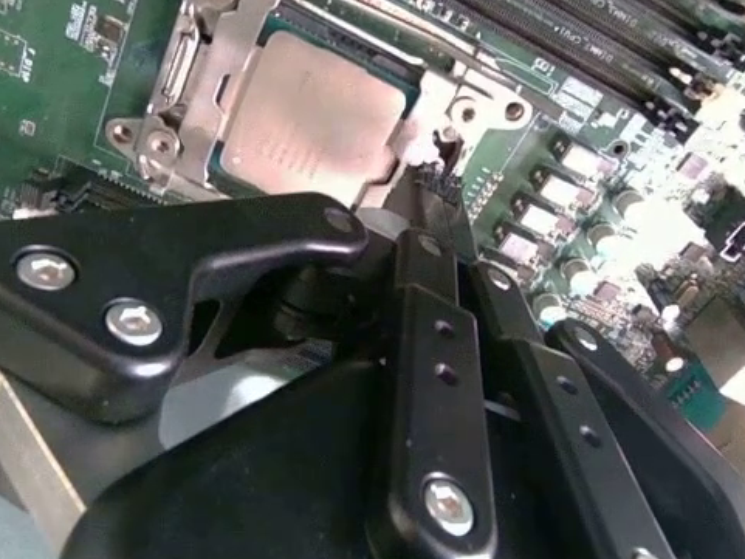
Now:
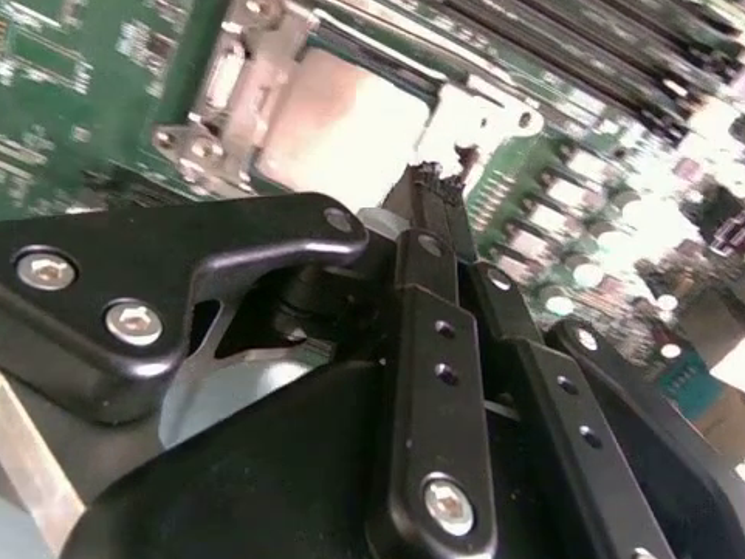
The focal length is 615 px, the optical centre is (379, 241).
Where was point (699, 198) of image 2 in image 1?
[705, 198]
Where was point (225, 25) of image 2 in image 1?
[180, 5]
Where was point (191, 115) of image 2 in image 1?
[148, 106]
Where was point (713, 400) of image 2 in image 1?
[720, 417]
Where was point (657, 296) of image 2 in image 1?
[659, 305]
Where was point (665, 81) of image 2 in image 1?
[669, 68]
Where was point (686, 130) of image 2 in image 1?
[693, 123]
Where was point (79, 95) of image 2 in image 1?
[24, 83]
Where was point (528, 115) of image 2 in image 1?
[517, 106]
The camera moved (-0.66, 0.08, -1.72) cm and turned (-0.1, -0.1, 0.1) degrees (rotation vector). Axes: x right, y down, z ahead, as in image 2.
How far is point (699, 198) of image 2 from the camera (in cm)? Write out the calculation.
In image 1: (705, 198)
Lens distortion: small
Corrected for the turn = (705, 198) rotated by (0.1, 0.1, -0.1) degrees = (706, 196)
Disparity in x = 706 - 699 = 7 px, too small to triangulate
Estimated depth ≈ 19.5 cm
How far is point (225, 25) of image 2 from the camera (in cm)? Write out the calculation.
In image 1: (180, 5)
Lens distortion: small
Corrected for the turn = (180, 5) rotated by (0.1, 0.1, -0.1) degrees = (181, 4)
Disparity in x = 181 - 225 = -44 px
Pixels from centre = 181 - 379 = -198 px
Depth = (focal length · move right - pixels from centre · move ahead) / disparity = (615 · (-0.66) - (-198) · (-1.72)) / (-44) = (-405.9 - 340.56) / (-44) = -746.46 / (-44) = 17.0 cm
